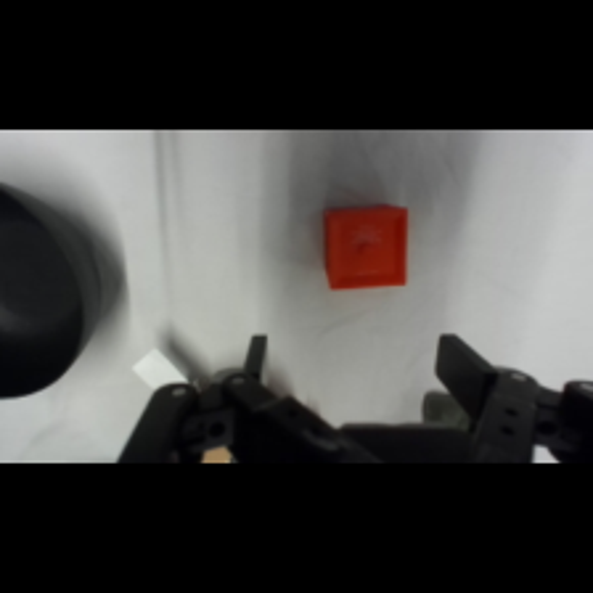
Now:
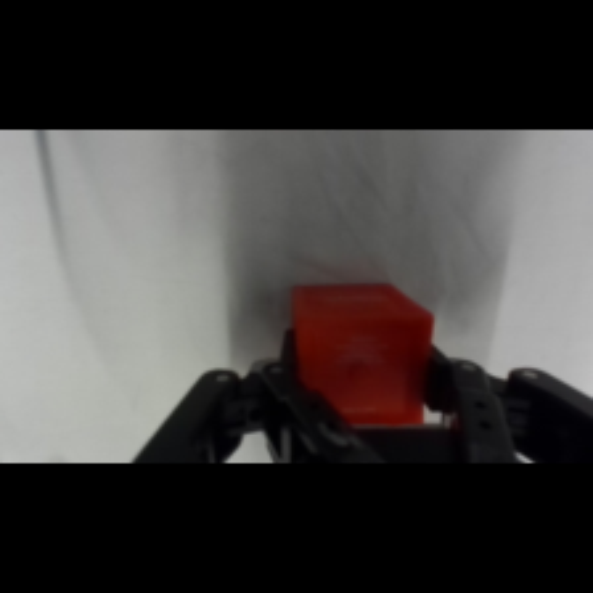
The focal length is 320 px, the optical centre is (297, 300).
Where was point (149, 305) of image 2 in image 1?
[238, 214]
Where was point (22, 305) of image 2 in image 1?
[159, 211]
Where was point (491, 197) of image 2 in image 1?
[462, 149]
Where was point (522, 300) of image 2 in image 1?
[481, 220]
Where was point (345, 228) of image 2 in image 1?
[367, 167]
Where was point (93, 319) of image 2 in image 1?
[203, 222]
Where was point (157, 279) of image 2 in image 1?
[245, 196]
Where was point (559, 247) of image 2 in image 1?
[506, 184]
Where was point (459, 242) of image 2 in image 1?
[440, 178]
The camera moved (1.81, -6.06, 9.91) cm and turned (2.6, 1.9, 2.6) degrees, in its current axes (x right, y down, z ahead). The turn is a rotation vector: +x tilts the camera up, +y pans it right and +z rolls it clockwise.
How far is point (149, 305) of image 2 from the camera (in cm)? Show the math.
Same point in image 1: (238, 214)
Lens distortion: small
With the camera's turn undone = (238, 214) rotated by (-2.6, -1.9, -2.6) degrees = (224, 232)
Shift in x = 224 − 149 = 75 px
Pixels from centre = 224 − 297 = -73 px
Depth = (focal length × move right − pixels from centre × move ahead) / shift = (320 × 1.81 − (-73) × 9.91) / 75 = (579.2 − (-723.43)) / 75 = 1302.63 / 75 = 17.4 cm
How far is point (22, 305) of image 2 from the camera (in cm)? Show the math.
Same point in image 1: (159, 211)
Lens distortion: small
With the camera's turn undone = (159, 211) rotated by (-2.6, -1.9, -2.6) degrees = (144, 232)
Shift in x = 144 − 22 = 122 px
Pixels from centre = 144 − 297 = -153 px
Depth = (focal length × move right − pixels from centre × move ahead) / shift = (320 × 1.81 − (-153) × 9.91) / 122 = (579.2 − (-1516.23)) / 122 = 2095.43 / 122 = 17.2 cm
